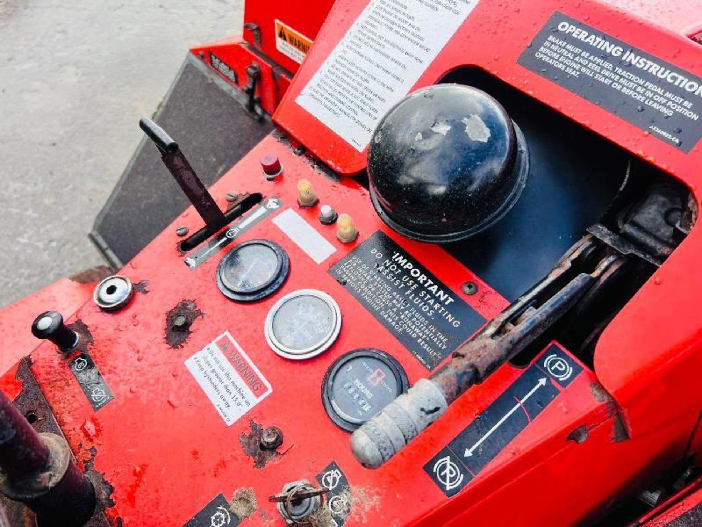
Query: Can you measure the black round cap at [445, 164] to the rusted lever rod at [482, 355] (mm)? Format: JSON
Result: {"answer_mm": 157}
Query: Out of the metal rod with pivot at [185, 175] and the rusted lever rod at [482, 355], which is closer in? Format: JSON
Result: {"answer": "rusted lever rod"}
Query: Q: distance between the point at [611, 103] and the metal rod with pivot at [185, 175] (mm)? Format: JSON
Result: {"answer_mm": 378}
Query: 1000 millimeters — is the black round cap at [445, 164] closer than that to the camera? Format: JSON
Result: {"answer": true}
